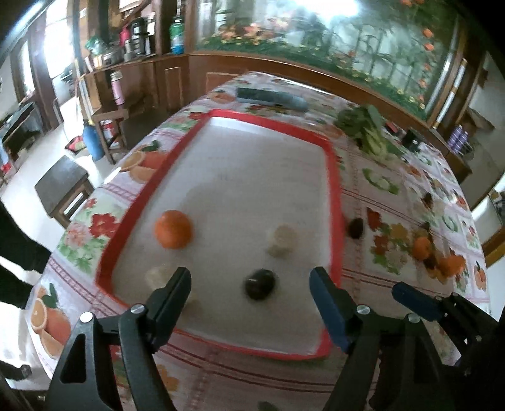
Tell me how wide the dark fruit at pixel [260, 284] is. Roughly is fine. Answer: approximately 3 centimetres
